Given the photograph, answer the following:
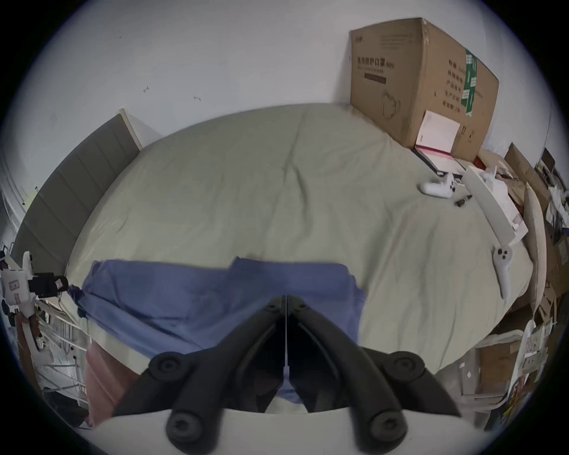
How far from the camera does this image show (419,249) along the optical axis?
23.2 cm

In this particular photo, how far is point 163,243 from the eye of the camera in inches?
11.63

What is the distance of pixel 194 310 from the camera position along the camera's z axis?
0.687 feet

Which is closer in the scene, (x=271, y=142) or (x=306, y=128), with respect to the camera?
(x=271, y=142)

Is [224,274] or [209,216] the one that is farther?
[209,216]

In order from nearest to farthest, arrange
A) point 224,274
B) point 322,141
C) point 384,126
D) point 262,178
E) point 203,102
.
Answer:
point 224,274
point 262,178
point 322,141
point 384,126
point 203,102

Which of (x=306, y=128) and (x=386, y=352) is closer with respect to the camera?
(x=386, y=352)

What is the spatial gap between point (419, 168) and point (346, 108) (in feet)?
1.938

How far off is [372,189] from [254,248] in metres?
0.271

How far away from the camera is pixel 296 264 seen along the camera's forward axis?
0.803 feet

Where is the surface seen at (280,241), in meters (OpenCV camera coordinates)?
(-0.006, 0.022, 0.273)

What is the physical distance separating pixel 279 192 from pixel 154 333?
0.351 metres

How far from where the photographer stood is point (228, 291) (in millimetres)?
223

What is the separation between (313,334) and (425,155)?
63.7cm

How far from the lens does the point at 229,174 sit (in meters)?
0.405

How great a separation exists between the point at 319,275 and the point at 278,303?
14.5 cm

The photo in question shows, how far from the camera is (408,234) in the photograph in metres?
0.253

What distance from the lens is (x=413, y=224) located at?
262 mm

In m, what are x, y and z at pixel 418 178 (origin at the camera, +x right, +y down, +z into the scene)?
(0.355, -0.131, 0.342)

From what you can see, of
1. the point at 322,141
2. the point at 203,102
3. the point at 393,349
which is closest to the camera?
the point at 393,349

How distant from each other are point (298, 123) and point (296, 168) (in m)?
0.334

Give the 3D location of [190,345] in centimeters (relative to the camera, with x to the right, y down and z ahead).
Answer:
(-13.5, 16.9, 17.8)

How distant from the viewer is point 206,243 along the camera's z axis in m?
0.284
